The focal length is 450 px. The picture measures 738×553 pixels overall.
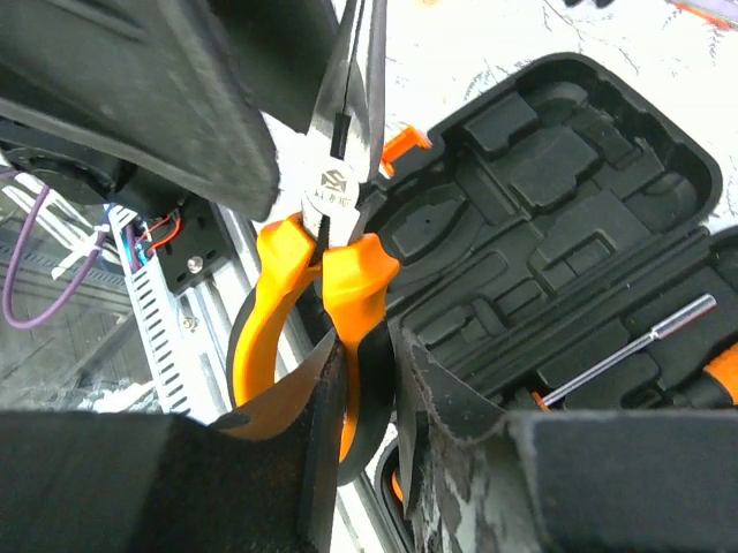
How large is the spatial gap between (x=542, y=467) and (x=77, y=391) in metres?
0.495

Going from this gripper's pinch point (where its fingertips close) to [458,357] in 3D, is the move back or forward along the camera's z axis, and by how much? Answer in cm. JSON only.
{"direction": "forward", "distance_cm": 11.9}

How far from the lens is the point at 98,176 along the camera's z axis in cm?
32.5

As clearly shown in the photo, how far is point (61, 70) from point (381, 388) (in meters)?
0.108

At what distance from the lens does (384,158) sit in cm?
32.6

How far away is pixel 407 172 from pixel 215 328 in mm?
203

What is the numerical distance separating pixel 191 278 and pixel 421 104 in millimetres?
238

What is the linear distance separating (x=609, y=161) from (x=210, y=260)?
30.7 centimetres

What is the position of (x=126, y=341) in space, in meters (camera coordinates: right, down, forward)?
(-0.227, 0.055, 0.412)

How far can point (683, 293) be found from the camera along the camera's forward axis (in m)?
0.238

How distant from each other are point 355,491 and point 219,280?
0.667ft

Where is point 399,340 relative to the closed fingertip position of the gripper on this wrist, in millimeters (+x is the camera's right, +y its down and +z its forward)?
(8, -1, -17)

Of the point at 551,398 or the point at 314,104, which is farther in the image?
the point at 551,398

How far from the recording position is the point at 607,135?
0.930 feet

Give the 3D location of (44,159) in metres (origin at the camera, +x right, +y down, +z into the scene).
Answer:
(-0.223, -0.083, 0.302)

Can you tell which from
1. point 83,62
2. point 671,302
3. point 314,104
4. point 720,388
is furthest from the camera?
point 671,302

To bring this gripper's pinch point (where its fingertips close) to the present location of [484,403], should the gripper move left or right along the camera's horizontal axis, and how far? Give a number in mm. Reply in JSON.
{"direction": "right", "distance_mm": 22}

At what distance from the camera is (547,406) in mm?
244

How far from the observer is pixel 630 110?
0.262 meters

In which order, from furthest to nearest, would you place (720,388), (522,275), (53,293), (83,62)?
(53,293)
(522,275)
(720,388)
(83,62)

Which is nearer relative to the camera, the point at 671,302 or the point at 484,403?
the point at 484,403

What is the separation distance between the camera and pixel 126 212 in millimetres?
453

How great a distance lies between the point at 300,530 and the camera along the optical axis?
0.064 metres

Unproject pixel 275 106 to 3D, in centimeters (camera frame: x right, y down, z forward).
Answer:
(-2.7, -4.9, 12.5)

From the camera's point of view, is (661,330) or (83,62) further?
(661,330)

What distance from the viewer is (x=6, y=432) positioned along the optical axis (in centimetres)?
3.3

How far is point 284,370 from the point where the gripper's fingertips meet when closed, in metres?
0.206
